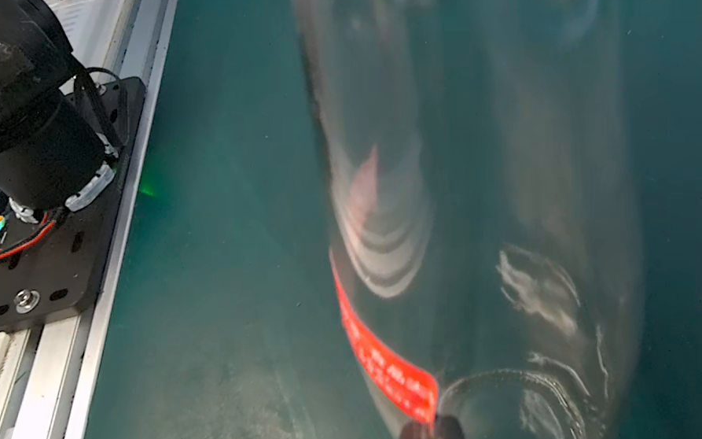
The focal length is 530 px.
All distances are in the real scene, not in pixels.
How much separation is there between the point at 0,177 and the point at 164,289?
0.121m

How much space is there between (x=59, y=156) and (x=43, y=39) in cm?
7.3

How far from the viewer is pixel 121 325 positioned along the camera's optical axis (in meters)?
0.343

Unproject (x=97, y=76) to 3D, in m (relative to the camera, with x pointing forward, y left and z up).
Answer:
(0.493, 0.220, 0.121)

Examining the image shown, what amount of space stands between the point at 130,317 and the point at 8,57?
151mm

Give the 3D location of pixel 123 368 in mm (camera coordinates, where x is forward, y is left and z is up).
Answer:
(326, 123, -75)

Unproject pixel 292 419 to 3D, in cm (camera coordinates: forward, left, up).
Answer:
(28.1, 2.6, -9.0)

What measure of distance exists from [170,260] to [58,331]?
71mm

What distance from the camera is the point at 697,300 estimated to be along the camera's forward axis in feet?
0.828

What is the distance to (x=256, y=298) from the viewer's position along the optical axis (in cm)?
32.6

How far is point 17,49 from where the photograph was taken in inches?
12.15

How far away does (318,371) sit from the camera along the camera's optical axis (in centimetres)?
29.0

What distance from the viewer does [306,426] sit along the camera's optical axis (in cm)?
27.6

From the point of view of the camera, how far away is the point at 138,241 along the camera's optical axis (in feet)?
1.239

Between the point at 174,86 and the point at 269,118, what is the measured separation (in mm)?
108

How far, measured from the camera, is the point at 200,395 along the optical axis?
0.303 m

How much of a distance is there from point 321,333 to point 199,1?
385 millimetres

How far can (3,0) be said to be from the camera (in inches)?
12.03
